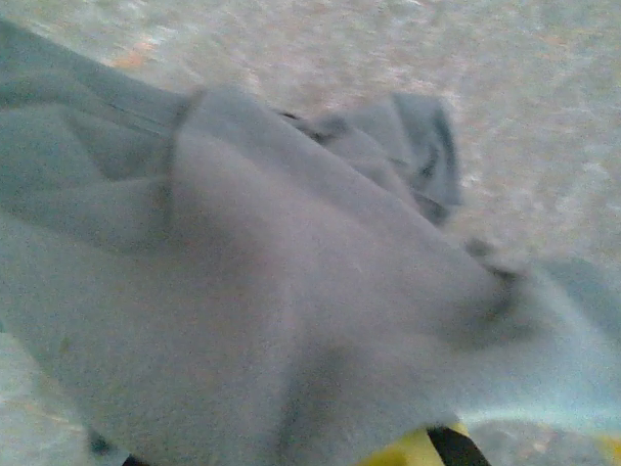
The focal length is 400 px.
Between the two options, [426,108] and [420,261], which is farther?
[426,108]

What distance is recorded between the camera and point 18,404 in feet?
0.635

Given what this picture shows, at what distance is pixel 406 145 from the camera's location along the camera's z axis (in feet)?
0.980

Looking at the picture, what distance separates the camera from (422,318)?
0.195 meters

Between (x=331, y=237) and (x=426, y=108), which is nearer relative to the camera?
(x=331, y=237)

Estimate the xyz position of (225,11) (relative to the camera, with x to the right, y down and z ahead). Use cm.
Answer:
(-5.3, -13.8, 24.8)

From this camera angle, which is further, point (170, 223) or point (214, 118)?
point (214, 118)

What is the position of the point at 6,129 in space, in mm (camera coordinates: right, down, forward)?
(-146, -50, 187)

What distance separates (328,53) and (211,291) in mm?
194

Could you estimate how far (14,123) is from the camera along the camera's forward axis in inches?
7.43

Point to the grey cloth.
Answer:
[283, 292]

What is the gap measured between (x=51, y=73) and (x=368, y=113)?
196 mm

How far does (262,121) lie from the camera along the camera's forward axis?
24.2 centimetres

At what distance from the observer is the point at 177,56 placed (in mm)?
233

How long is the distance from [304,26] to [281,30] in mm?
18

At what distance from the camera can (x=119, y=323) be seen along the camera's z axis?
0.500 ft

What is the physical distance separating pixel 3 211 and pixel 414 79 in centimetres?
28.4

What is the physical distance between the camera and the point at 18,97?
0.195 meters
